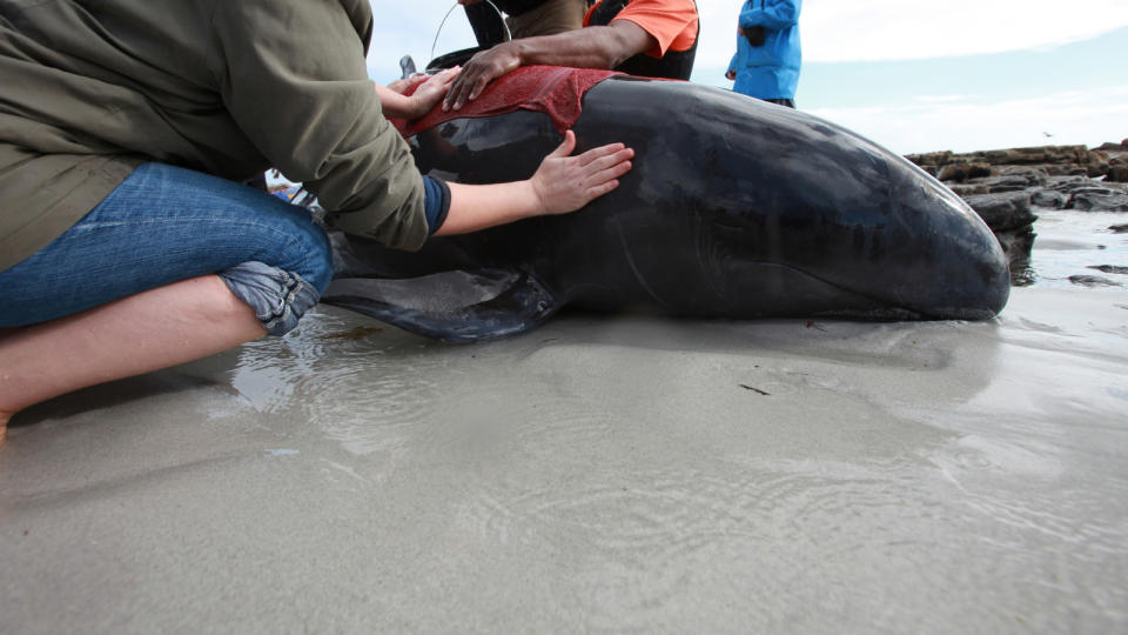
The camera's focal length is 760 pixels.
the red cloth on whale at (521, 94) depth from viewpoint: 146 cm
